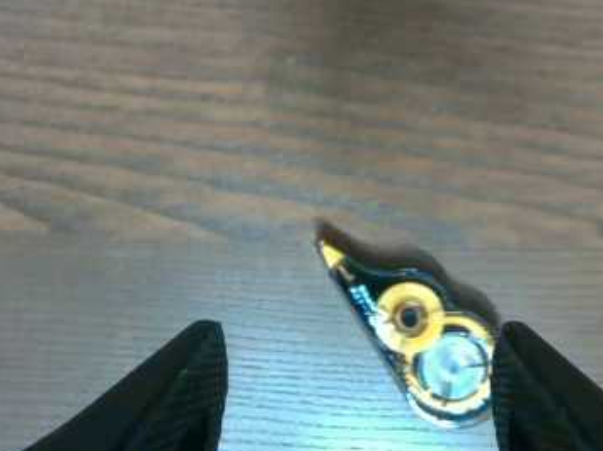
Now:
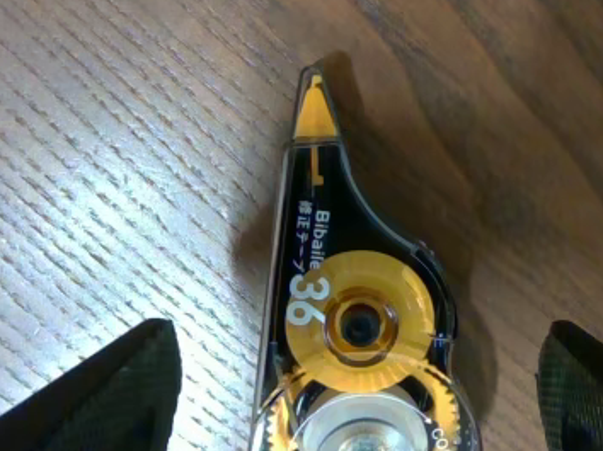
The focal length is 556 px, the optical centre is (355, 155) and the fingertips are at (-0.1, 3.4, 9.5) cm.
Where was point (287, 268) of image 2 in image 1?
[362, 317]
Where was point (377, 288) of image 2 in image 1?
[404, 299]
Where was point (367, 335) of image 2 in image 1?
[414, 320]
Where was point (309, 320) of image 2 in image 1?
[388, 331]
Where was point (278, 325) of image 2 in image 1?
[379, 343]
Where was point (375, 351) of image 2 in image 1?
[422, 323]
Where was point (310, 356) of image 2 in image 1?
[402, 346]
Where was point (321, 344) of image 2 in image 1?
[400, 337]
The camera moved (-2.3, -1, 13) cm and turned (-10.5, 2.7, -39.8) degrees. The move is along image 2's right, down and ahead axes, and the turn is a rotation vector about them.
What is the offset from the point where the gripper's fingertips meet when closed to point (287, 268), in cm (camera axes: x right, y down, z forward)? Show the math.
Match in image 1: (362, 317)
Lens distortion: small
With the camera's turn undone = (362, 317) rotated by (10.5, -2.7, 39.8) degrees = (269, 179)
Shift in y = 179 - 268 = -89 px
Pixels from centre = 179 - 155 = 24 px
Depth = (focal length * move down - pixels from centre * move ahead) / shift = (556 * (-1) - 24 * 13) / (-89) = (-556 - 312) / (-89) = -868 / (-89) = 9.8 cm
Right of the camera = (x - centre x) * depth / focal length = (287 - 355) * 9.8 / 556 = -1.2 cm
Down from the camera = (y - centre y) * depth / focal length = (268 - 155) * 9.8 / 556 = 2.0 cm
Offset = (right, down, depth) - fingertips = (-1.2, 2.0, 9.8) - (-0.1, 3.4, 9.5) = (-1.1, -1.4, 0.3) cm
Between the fingers? maybe
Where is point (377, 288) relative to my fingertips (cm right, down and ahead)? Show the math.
Match in image 1: (404, 299)
Lens distortion: small
With the camera's turn undone = (404, 299) rotated by (10.5, -2.7, 39.8) degrees = (312, 191)
Shift in y = 191 - 288 = -97 px
Pixels from centre = 191 - 155 = 36 px
Depth = (focal length * move down - pixels from centre * move ahead) / shift = (556 * (-1) - 36 * 13) / (-97) = (-556 - 468) / (-97) = -1024 / (-97) = 10.6 cm
Right of the camera = (x - centre x) * depth / focal length = (377 - 355) * 10.6 / 556 = 0.4 cm
Down from the camera = (y - centre y) * depth / focal length = (288 - 155) * 10.6 / 556 = 2.5 cm
Offset = (right, down, depth) - fingertips = (0.4, 2.5, 10.6) - (-0.1, 3.4, 9.5) = (0.5, -0.9, 1.1) cm
Between the fingers? maybe
